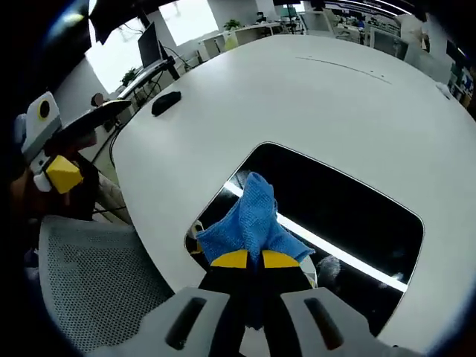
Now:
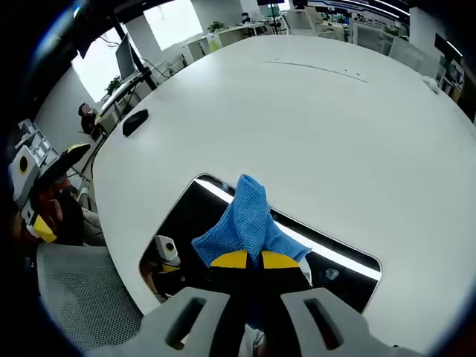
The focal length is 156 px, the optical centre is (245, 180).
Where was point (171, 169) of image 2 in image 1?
[222, 139]
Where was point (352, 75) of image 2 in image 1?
[376, 76]
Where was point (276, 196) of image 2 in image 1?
[333, 162]
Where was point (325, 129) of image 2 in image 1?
[361, 115]
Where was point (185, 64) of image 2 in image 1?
[201, 60]
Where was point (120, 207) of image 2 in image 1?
[154, 178]
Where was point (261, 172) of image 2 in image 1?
[317, 142]
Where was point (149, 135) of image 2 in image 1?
[186, 113]
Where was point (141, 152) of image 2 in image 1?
[179, 127]
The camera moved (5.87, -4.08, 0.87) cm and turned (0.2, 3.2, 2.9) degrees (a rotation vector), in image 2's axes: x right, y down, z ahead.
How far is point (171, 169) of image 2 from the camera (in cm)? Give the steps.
Same point in image 1: (222, 139)
Lens distortion: too large to triangulate
Estimated depth ≈ 21.0 cm
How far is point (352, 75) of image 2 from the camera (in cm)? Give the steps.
Same point in image 1: (376, 76)
Lens distortion: too large to triangulate
Estimated depth ≈ 24.9 cm
